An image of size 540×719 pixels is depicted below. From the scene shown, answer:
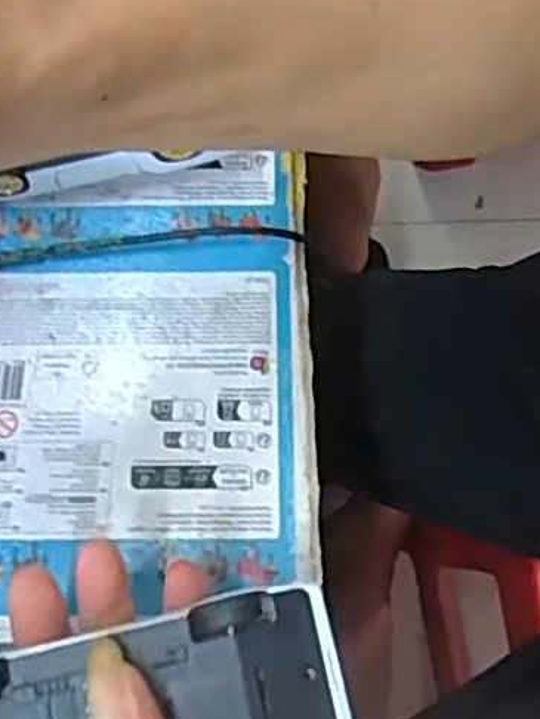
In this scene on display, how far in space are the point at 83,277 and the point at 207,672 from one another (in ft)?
0.57

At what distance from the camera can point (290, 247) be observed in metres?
0.38

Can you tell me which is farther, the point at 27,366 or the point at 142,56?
the point at 27,366

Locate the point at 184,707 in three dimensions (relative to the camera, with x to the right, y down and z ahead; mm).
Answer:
(-25, 97, 271)

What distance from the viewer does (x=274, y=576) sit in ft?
1.12

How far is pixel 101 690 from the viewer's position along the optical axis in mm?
259

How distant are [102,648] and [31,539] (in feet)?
0.31

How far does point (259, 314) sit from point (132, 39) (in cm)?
19.2

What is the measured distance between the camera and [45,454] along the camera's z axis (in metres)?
0.36

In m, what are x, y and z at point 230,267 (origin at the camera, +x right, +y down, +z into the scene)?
(-0.018, -0.042, 0.382)

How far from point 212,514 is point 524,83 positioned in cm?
19.6

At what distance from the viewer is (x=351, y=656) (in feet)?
2.64

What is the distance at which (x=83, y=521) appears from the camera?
349 mm

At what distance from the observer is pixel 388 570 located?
823 millimetres

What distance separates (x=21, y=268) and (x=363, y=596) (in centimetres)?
53.8

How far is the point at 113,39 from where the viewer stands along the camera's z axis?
187 mm

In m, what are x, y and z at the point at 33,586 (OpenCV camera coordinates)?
(-0.075, 0.069, 0.291)

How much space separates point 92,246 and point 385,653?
551 millimetres

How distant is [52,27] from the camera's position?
0.578 feet
